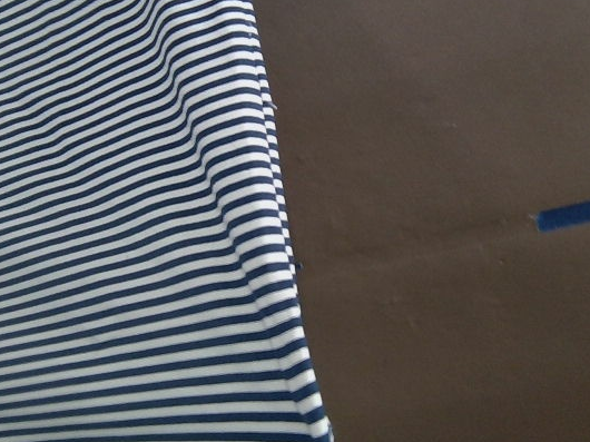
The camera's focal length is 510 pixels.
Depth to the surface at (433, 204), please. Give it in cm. 25.9cm
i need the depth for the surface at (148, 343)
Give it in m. 0.209m
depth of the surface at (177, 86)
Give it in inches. 8.4in
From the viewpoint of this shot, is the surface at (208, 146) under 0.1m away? no
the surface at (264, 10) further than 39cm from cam no
